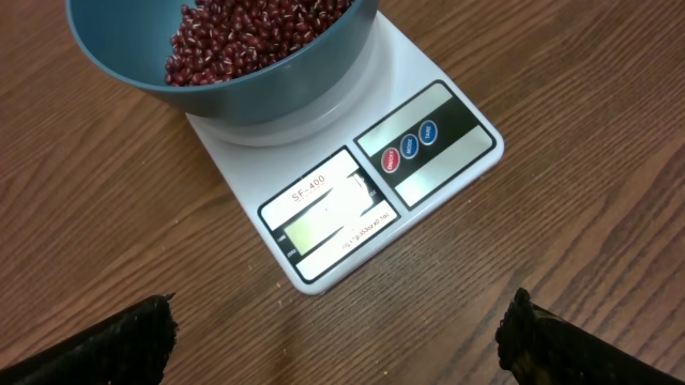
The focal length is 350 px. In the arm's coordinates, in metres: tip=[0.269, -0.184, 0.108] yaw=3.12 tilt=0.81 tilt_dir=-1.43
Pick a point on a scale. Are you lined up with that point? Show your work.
Scale: at (340, 171)
Spot straight below the gripper: (372, 317)
Gap right in the picture ≈ -0.016 m
Gap up in the picture ≈ 0.083 m
Picture right, in the arm's axes = (cos(yaw), sin(yaw)) = (cos(3.12), sin(3.12)) = (-1.000, 0.022)
Picture up, in the arm's axes = (-sin(yaw), cos(yaw)) = (-0.022, -1.000)
Move = gap right × picture right + gap up × picture up = -0.016 × (-1.000, 0.022) + 0.083 × (-0.022, -1.000) = (0.014, -0.083) m
Goal = tip + move = (0.269, -0.184) + (0.014, -0.083) = (0.283, -0.267) m
Length of the move = √(0.014² + (-0.083)²) = 0.084 m
Lined up (within 0.02 m)? 0.084 ≥ 0.02, so no
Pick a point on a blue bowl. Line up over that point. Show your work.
Blue bowl: at (122, 28)
Spot straight below the gripper: (372, 317)
Gap right in the picture ≈ -0.135 m
Gap up in the picture ≈ 0.155 m
Picture right, in the arm's axes = (cos(yaw), sin(yaw)) = (cos(3.12), sin(3.12)) = (-1.000, 0.022)
Picture up, in the arm's axes = (-sin(yaw), cos(yaw)) = (-0.022, -1.000)
Move = gap right × picture right + gap up × picture up = -0.135 × (-1.000, 0.022) + 0.155 × (-0.022, -1.000) = (0.132, -0.158) m
Goal = tip + move = (0.269, -0.184) + (0.132, -0.158) = (0.401, -0.342) m
Length of the move = √(0.132² + (-0.158)²) = 0.206 m
Lined up already (within 0.02 m)? 0.206 ≥ 0.02, so no
